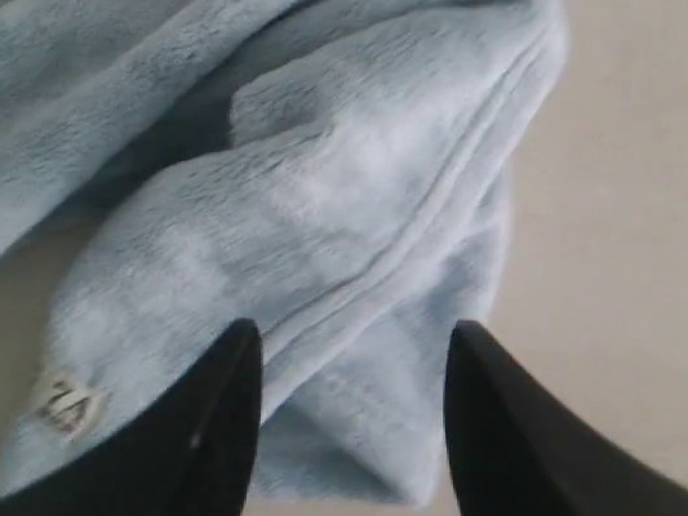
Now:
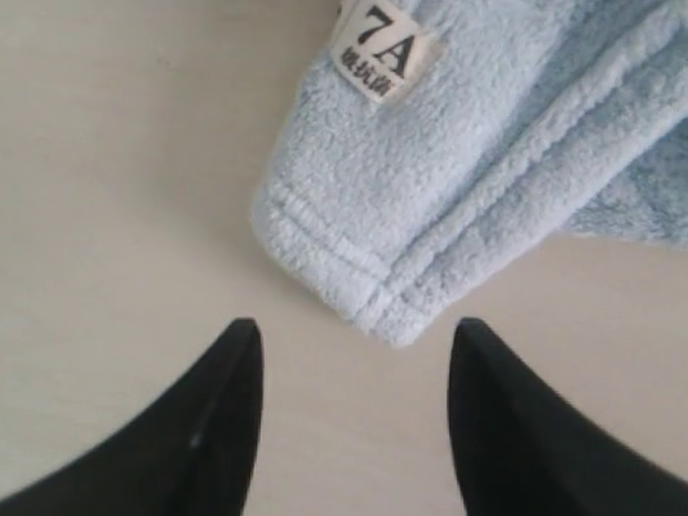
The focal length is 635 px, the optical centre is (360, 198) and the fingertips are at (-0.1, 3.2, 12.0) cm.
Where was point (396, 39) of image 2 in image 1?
[76, 400]
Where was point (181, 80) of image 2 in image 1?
out of view
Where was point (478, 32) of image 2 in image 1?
[130, 393]
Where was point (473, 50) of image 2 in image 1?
[127, 405]
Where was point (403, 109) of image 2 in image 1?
[86, 440]
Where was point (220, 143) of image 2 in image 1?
out of view
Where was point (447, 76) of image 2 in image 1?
[111, 421]
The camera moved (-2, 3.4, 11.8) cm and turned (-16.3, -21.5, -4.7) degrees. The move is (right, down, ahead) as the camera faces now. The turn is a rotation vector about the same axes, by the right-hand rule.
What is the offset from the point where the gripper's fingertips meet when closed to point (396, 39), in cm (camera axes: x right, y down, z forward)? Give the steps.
In image 1: (76, 400)
Lens distortion: small
Without the rotation = (76, 400) rotated by (16.3, 21.5, 4.7) degrees = (332, 191)
Parallax in y = 191 - 39 = 152 px
Pixels from centre = 191 - 198 = -7 px
Depth = (focal length * move down - pixels from centre * move ahead) / parallax = (635 * 3.4 - (-7) * 11.8) / 152 = (2159 - (-82.6)) / 152 = 2241.6 / 152 = 14.7 cm
Right of the camera = (x - centre x) * depth / focal length = (396 - 360) * 14.7 / 635 = 0.8 cm
Down from the camera = (y - centre y) * depth / focal length = (39 - 198) * 14.7 / 635 = -3.7 cm
Offset = (right, down, depth) - fingertips = (0.8, -3.7, 14.7) - (-0.1, 3.2, 12.0) = (0.9, -6.9, 2.7) cm
Is that point where the fingertips would close? no
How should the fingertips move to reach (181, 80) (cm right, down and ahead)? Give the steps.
In image 1: out of view, so can't triangulate
Estimated depth ~ 19.3 cm
Right of the camera = (x - centre x) * depth / focal length = (181 - 360) * 19.3 / 635 = -5.4 cm
Down from the camera = (y - centre y) * depth / focal length = (80 - 198) * 19.3 / 635 = -3.6 cm
Offset = (right, down, depth) - fingertips = (-5.4, -3.6, 19.3) - (-0.1, 3.2, 12.0) = (-5.3, -6.8, 7.3) cm
Is that point where the fingertips would close? no
